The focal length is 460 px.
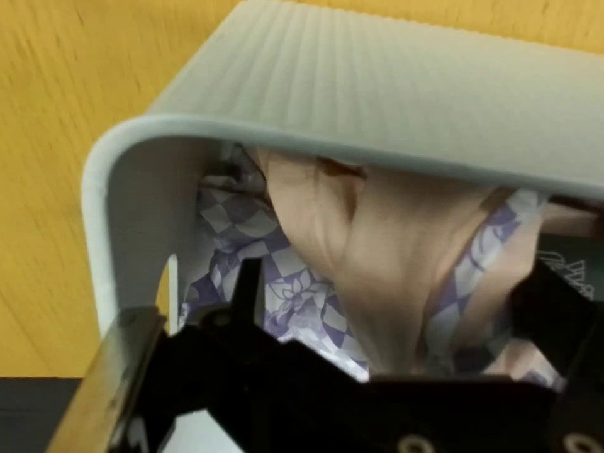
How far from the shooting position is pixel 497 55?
0.204 meters

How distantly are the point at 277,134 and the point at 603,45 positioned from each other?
0.214 m

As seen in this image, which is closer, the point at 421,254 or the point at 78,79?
the point at 421,254

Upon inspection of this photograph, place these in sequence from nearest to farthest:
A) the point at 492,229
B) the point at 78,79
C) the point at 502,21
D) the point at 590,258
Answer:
the point at 492,229, the point at 590,258, the point at 502,21, the point at 78,79

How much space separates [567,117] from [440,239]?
0.199 ft

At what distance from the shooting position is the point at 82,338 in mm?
416

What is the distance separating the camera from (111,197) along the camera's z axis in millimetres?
125

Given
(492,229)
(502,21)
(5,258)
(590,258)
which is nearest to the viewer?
(492,229)

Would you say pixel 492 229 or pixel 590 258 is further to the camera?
pixel 590 258

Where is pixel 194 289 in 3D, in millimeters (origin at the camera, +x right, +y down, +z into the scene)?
(-57, 34, 245)

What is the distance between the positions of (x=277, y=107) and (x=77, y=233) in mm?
271

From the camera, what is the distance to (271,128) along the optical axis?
0.365 feet

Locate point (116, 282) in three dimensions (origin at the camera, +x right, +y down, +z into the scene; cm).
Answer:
(-5.6, 1.7, 14.1)

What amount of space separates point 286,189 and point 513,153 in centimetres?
7.8

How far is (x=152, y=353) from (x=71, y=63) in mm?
220

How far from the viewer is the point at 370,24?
0.217m

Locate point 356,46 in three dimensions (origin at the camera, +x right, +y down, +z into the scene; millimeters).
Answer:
(21, -70, 181)

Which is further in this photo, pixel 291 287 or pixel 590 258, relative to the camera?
pixel 291 287

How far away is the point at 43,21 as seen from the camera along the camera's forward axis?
0.807 ft

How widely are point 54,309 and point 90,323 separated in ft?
0.102

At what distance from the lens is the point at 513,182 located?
0.113 metres

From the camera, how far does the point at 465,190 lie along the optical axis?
0.438 feet

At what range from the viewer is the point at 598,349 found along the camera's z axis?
0.096 m
